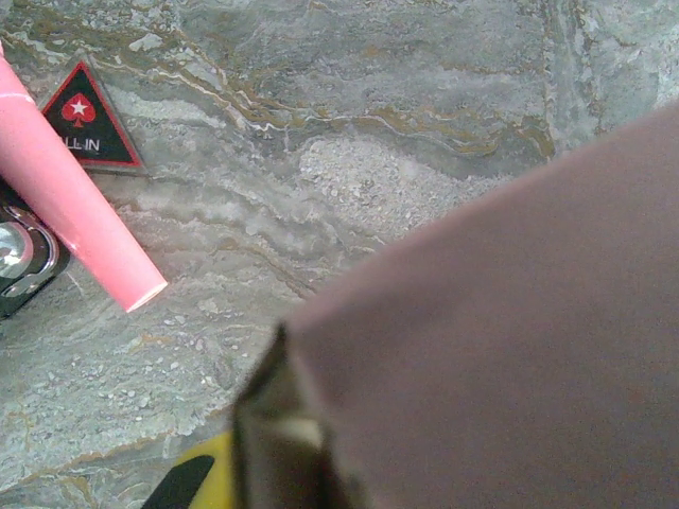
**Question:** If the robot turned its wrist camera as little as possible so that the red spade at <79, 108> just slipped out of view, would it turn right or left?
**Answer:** right

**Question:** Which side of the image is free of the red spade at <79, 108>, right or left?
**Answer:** right

